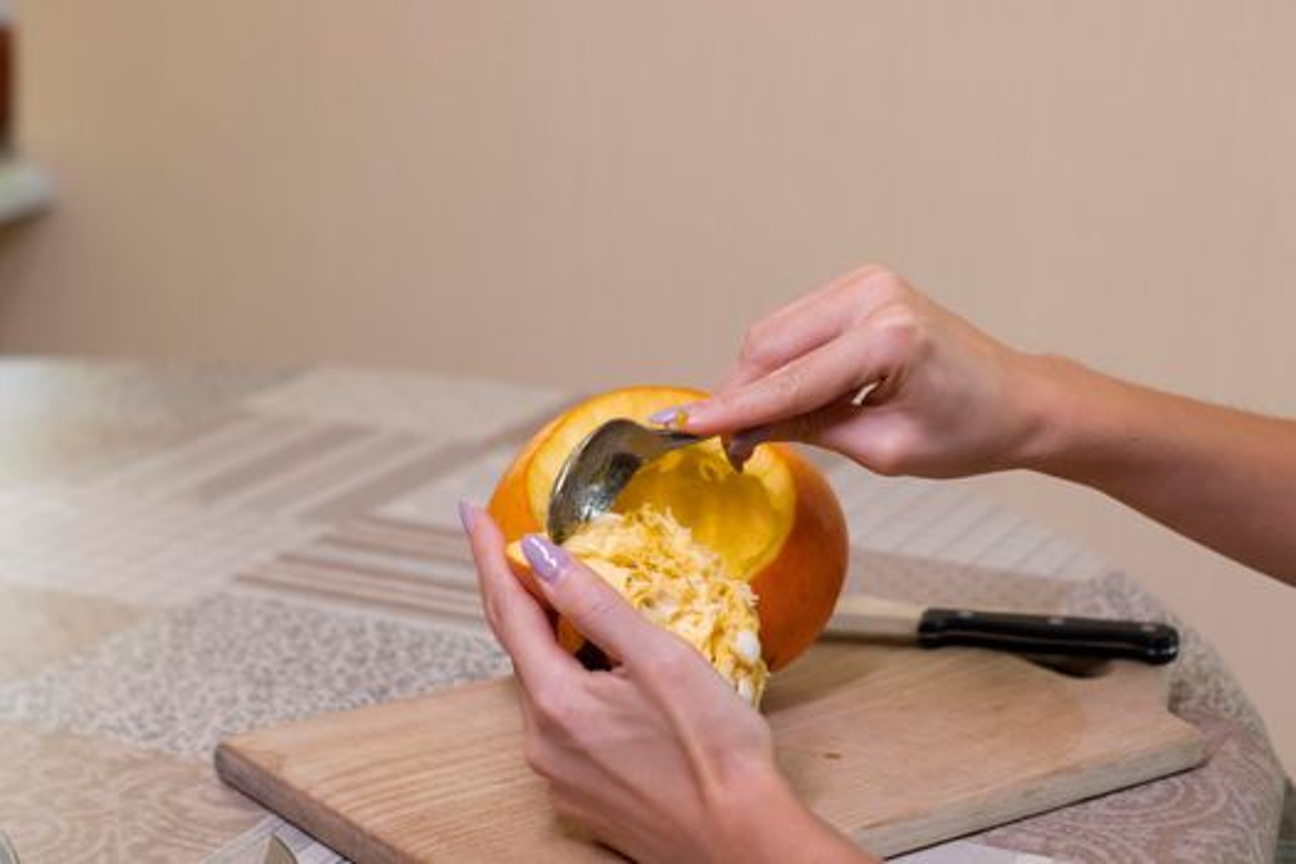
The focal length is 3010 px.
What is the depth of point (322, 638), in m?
1.513
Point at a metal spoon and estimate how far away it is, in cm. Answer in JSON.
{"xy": [606, 470], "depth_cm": 133.4}
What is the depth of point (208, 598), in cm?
156.6
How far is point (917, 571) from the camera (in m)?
1.630
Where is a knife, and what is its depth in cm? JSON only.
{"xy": [1003, 630], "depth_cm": 145.3}
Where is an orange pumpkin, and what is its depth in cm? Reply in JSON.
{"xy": [712, 509], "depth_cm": 138.8}
